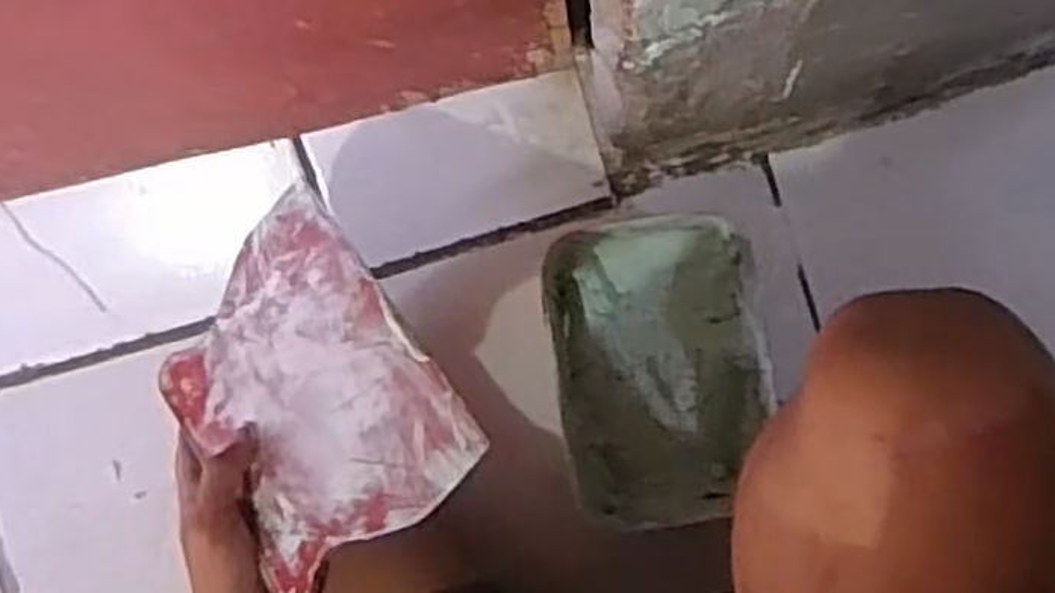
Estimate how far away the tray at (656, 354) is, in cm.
71.4
